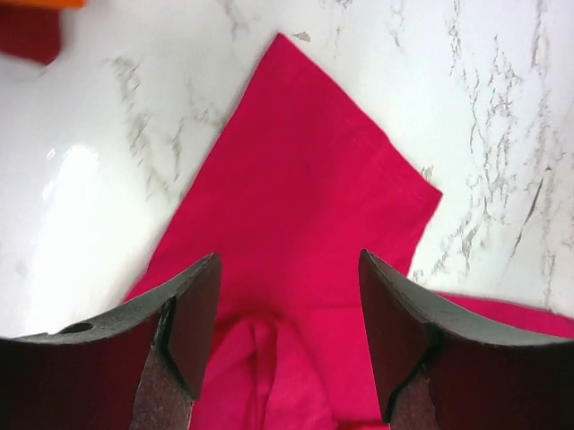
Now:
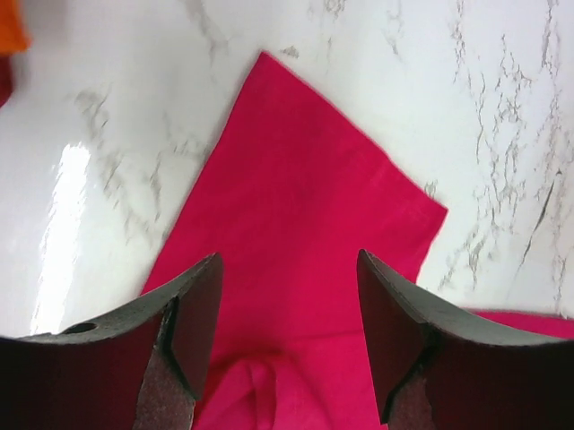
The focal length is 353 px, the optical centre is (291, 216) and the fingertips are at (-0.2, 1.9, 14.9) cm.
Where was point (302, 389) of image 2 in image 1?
[301, 354]
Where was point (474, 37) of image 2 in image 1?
[469, 35]
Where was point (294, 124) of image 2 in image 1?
[304, 101]
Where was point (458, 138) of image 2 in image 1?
[453, 127]
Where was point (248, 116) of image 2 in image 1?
[263, 91]
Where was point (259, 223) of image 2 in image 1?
[267, 192]
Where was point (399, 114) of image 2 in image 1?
[399, 100]
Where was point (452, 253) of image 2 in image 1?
[446, 238]
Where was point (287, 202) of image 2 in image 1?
[293, 175]
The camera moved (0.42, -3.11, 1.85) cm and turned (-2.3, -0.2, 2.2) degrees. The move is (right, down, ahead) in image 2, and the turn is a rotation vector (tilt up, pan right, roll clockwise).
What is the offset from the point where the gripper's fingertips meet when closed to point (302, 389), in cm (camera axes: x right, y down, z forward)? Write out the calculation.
Match in image 1: (301, 354)
Lens distortion: small
With the camera's turn undone = (301, 354) rotated by (2.3, 0.2, -2.2) degrees = (307, 337)
Parallax in y = 337 - 389 = -52 px
Pixels from centre = 337 - 216 = 121 px
Depth = (focal length * move down - pixels from centre * move ahead) / parallax = (353 * (-3.11) - 121 * 1.85) / (-52) = (-1097.83 - 223.85) / (-52) = -1321.68 / (-52) = 25.4 cm
Right of the camera: about 0.8 cm
Down from the camera: about 12.6 cm
Offset = (right, down, depth) - fingertips = (0.8, 12.6, 25.4) - (-0.2, 1.9, 14.9) = (1.0, 10.7, 10.5) cm
If I closed now, would that point be between the fingertips? no
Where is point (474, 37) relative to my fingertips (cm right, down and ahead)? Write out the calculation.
Match in image 1: (469, 35)
Lens distortion: small
With the camera's turn undone = (469, 35) rotated by (2.3, 0.2, -2.2) degrees = (467, 9)
Parallax in y = 9 - 37 = -28 px
Pixels from centre = 9 - 216 = -207 px
Depth = (focal length * move down - pixels from centre * move ahead) / parallax = (353 * (-3.11) - (-207) * 1.85) / (-28) = (-1097.83 - (-382.95)) / (-28) = -714.88 / (-28) = 25.5 cm
Right of the camera: about 13.4 cm
Down from the camera: about -13.1 cm
Offset = (right, down, depth) - fingertips = (13.4, -13.1, 25.5) - (-0.2, 1.9, 14.9) = (13.6, -15.0, 10.6) cm
If I closed now, would that point be between the fingertips? no
